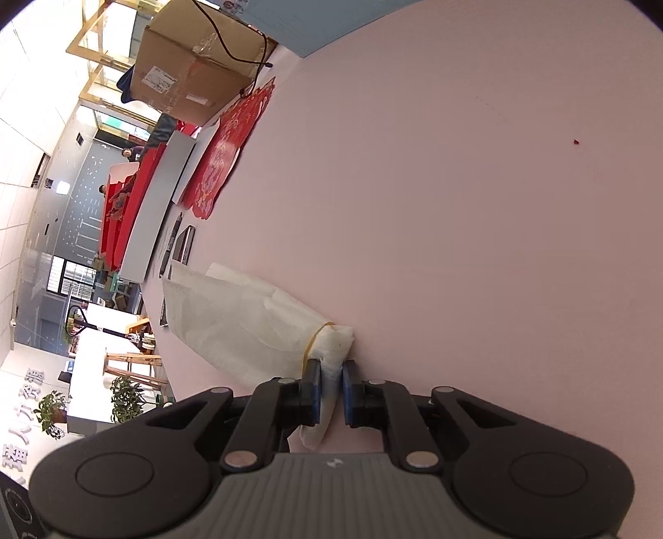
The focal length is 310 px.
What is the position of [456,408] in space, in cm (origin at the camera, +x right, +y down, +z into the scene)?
(3.4, 3.1, 7.7)

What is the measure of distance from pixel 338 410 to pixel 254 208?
23.4 centimetres

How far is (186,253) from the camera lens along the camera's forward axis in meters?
0.442

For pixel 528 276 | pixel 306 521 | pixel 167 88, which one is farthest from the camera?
pixel 167 88

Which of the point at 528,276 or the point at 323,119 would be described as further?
the point at 323,119

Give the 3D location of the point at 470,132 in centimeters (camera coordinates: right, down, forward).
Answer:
(7.6, -8.9, 14.2)

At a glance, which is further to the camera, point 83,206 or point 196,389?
point 83,206

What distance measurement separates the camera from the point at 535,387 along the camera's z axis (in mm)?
96

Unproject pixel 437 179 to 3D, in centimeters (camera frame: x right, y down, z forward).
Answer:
(5.6, -6.2, 15.3)

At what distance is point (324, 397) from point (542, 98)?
0.192 m

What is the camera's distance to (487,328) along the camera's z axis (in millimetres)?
117

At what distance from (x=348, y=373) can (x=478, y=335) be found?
0.057 m

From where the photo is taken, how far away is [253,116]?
0.412m

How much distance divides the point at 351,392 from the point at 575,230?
0.358ft

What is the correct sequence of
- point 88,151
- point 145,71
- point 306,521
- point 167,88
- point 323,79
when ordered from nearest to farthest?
point 306,521, point 323,79, point 145,71, point 167,88, point 88,151

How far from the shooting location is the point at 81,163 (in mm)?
4408

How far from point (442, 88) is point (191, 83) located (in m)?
0.665

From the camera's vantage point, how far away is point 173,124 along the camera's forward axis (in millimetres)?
1875

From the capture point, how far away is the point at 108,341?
275.0cm

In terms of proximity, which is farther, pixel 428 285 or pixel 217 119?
pixel 217 119

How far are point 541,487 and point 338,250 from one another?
17.1 cm

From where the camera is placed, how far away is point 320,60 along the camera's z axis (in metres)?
0.316

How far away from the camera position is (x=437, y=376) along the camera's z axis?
0.420ft
